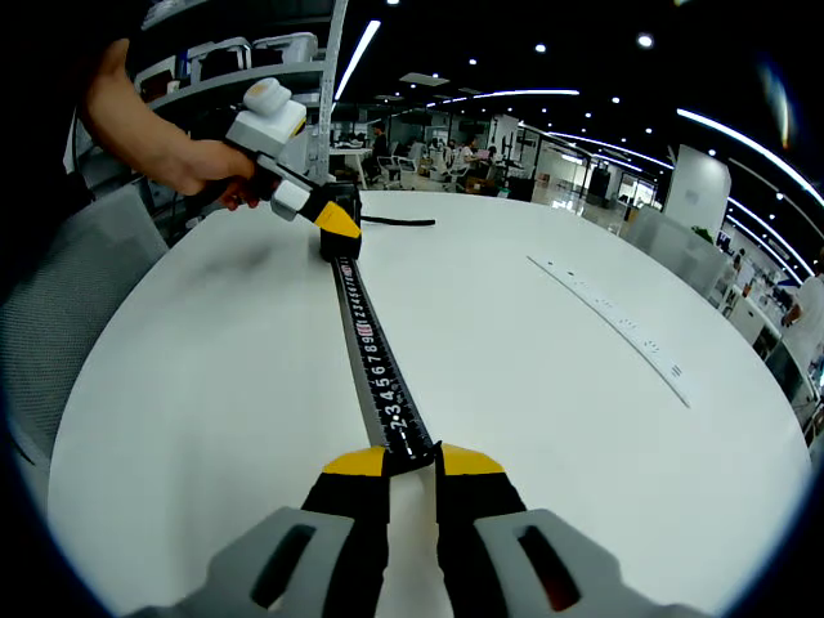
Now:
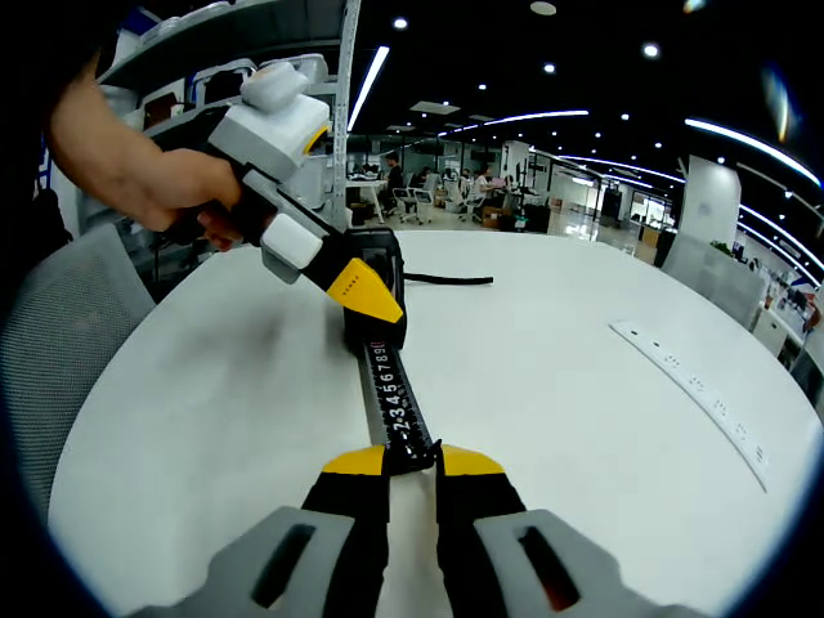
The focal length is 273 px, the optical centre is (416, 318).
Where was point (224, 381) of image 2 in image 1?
[234, 279]
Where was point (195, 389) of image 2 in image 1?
[212, 285]
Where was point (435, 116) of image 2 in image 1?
[425, 87]
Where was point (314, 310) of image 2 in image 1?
[299, 237]
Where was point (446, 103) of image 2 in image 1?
[435, 75]
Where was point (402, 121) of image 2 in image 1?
[390, 91]
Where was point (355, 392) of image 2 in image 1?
[321, 277]
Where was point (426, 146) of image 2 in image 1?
[414, 116]
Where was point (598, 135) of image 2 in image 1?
[588, 116]
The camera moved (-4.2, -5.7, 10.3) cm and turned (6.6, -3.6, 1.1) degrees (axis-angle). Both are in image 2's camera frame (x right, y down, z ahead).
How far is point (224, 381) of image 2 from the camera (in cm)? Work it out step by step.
In image 1: (234, 279)
Lens distortion: too large to triangulate
Estimated depth ≈ 16.4 cm
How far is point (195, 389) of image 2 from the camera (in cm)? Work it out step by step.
In image 1: (212, 285)
Lens distortion: too large to triangulate
Estimated depth ≈ 15.1 cm
